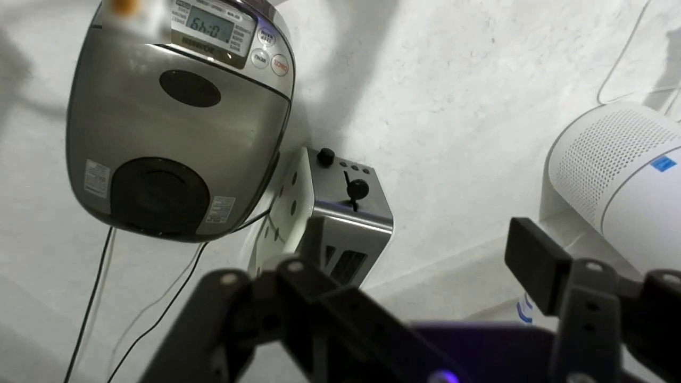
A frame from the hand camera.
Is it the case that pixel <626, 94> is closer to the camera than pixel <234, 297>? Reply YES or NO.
NO
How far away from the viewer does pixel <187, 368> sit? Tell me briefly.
80 millimetres, roughly.
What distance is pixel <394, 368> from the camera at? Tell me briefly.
Depth: 71 millimetres.
